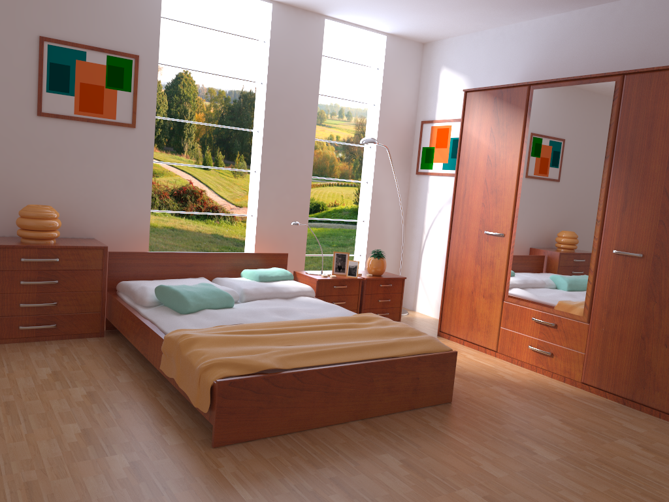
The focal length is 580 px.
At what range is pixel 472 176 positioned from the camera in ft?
14.7

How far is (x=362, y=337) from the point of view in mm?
3241

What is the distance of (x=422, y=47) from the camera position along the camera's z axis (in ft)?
18.4

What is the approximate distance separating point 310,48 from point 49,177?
2.34 m

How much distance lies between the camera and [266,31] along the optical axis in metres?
4.77

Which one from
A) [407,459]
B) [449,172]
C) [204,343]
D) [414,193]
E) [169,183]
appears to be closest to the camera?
[407,459]

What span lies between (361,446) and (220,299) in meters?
1.48

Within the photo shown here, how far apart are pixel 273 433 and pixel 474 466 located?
0.90 metres

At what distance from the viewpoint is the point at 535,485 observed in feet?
7.85

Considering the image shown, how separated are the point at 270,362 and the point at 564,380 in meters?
2.18

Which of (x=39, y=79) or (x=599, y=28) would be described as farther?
(x=599, y=28)

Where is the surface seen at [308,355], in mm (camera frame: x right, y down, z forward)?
(-126, 510, 2818)

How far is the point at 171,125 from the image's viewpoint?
646 cm

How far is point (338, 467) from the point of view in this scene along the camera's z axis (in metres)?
2.40

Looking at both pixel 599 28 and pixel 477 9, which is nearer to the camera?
pixel 599 28

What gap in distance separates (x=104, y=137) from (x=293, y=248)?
1.80 meters

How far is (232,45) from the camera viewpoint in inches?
263

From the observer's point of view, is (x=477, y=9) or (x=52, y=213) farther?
(x=477, y=9)

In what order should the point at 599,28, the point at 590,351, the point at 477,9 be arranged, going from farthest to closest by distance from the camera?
1. the point at 477,9
2. the point at 599,28
3. the point at 590,351

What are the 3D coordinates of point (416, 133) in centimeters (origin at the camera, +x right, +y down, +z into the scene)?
(81, -115, 570)

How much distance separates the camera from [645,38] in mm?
3855

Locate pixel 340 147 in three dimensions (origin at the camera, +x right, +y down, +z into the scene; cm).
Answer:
(7, -130, 728)

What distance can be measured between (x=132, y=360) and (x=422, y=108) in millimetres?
3614
